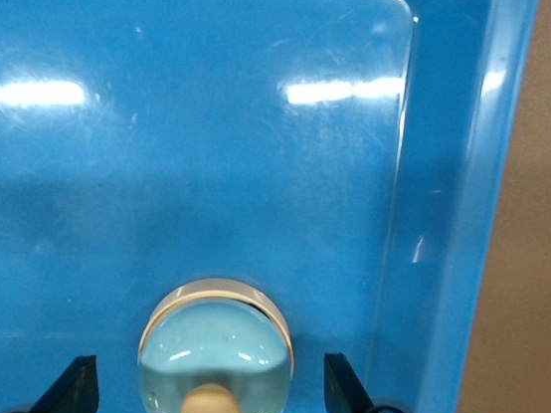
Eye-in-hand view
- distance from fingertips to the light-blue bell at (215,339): 37 millimetres
